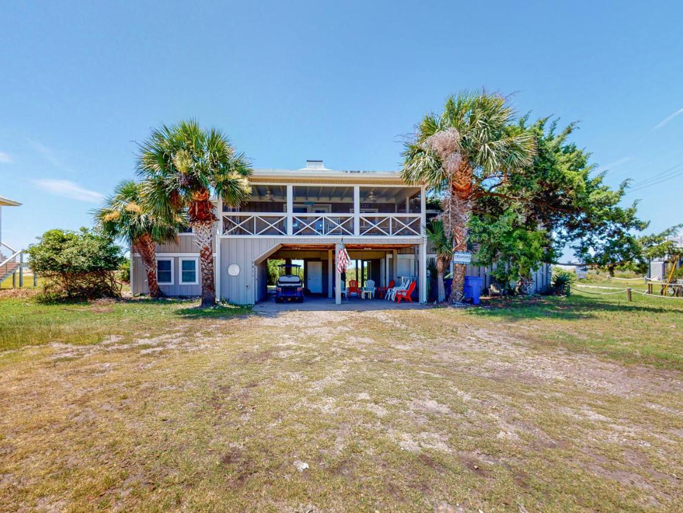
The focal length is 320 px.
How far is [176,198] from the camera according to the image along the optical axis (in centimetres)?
1174

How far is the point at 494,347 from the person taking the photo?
6.76 metres

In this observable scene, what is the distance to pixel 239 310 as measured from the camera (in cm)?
1216

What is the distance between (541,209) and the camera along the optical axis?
14438mm

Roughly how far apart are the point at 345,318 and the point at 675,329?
28.8 feet

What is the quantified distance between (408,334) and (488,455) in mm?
5374

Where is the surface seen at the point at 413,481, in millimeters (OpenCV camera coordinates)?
(559, 1735, 2453)

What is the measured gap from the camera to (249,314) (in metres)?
11.2

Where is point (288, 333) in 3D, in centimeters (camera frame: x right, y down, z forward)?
(-133, 195, 813)

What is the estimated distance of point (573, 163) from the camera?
13813 millimetres

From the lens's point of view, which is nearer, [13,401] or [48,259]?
[13,401]

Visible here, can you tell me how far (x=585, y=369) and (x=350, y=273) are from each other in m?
27.3

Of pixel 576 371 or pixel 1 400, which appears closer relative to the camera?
pixel 1 400

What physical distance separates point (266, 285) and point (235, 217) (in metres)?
6.54

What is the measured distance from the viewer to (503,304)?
13.1 meters

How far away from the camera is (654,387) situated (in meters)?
4.43

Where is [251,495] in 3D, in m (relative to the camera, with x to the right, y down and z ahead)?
(-0.65, 1.72, 2.32)

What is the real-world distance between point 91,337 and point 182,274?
10781 millimetres

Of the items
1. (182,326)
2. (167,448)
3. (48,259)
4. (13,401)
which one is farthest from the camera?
(48,259)

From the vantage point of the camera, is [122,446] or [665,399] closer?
[122,446]

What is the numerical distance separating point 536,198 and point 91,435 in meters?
16.3

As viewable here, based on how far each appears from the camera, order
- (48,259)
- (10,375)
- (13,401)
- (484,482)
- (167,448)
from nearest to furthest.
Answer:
1. (484,482)
2. (167,448)
3. (13,401)
4. (10,375)
5. (48,259)

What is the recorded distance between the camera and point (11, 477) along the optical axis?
8.30 feet
